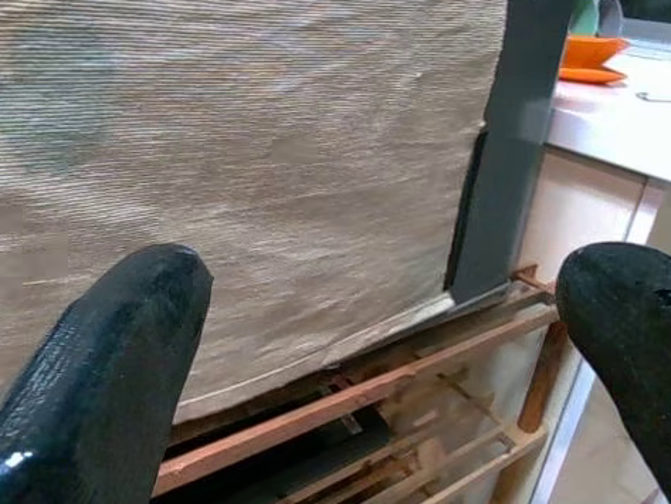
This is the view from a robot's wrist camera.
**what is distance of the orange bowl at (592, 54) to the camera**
0.769 m

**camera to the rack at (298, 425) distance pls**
0.361 m

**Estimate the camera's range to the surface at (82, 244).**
0.239 m

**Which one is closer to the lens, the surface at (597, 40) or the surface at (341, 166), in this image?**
the surface at (341, 166)

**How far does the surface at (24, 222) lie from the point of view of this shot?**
0.224 m

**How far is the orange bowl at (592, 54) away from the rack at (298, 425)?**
0.676 m

